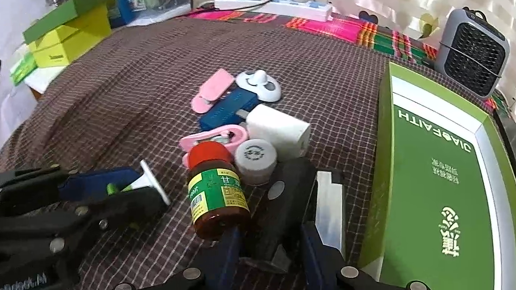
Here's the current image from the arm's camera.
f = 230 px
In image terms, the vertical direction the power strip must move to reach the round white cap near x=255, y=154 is down.
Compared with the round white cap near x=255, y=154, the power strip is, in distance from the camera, farther.
